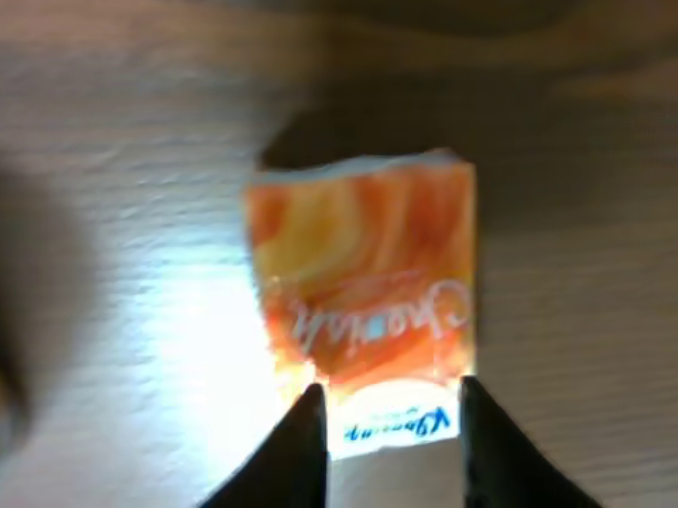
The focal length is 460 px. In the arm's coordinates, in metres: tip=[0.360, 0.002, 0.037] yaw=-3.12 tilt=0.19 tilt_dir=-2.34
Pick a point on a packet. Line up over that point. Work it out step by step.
Packet: pixel (362, 232)
Going straight down, the gripper lands at: (376, 386)
Offset right in the picture: about -0.002 m
Offset up in the picture: about 0.036 m
Picture right, in the arm's axes = (cos(yaw), sin(yaw)) = (cos(-3.12), sin(-3.12)) = (-1.000, -0.022)
Picture up, in the arm's axes = (-sin(yaw), cos(yaw)) = (0.022, -1.000)
Move = offset right * picture right + offset up * picture up = -0.002 * (-1.000, -0.022) + 0.036 * (0.022, -1.000) = (0.003, -0.036) m
Target = tip + move = (0.360, 0.002) + (0.003, -0.036) = (0.363, -0.034) m
Length of the move = sqrt(0.003^2 + (-0.036)^2) = 0.036 m
Lined up already (within 0.02 m)? 0.036 >= 0.02, so no
